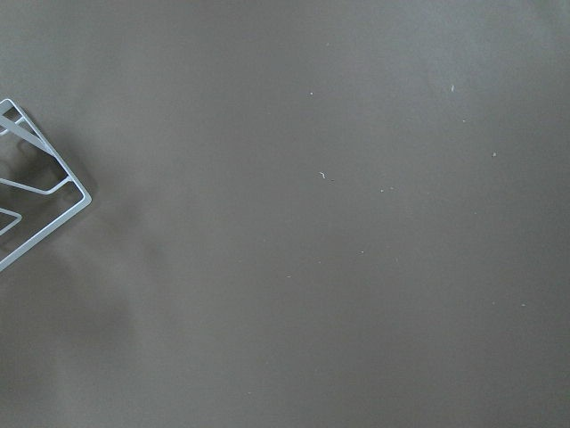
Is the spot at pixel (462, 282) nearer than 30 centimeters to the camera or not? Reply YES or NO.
NO
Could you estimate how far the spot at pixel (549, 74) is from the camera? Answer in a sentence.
I'd estimate 43.8 centimeters.
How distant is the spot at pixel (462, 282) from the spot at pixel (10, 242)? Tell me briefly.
Around 43.4 centimeters.
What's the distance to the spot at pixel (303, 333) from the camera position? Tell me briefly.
Somewhere near 38.8 centimeters.
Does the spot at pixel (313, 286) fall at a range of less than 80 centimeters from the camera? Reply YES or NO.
YES
